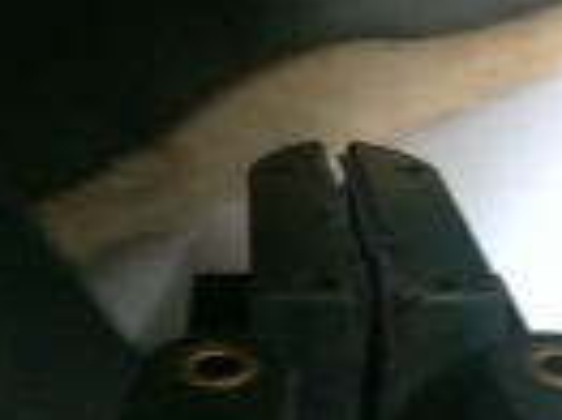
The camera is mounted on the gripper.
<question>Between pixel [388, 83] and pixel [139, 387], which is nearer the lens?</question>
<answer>The closer one is pixel [139, 387].</answer>
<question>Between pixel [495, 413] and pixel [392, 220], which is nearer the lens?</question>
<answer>The closer one is pixel [495, 413].</answer>
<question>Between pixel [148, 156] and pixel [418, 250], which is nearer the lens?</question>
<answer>The closer one is pixel [418, 250].</answer>
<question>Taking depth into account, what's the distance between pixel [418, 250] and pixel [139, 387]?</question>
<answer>approx 1.2 inches</answer>
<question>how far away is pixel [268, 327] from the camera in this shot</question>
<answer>3.3 inches.</answer>
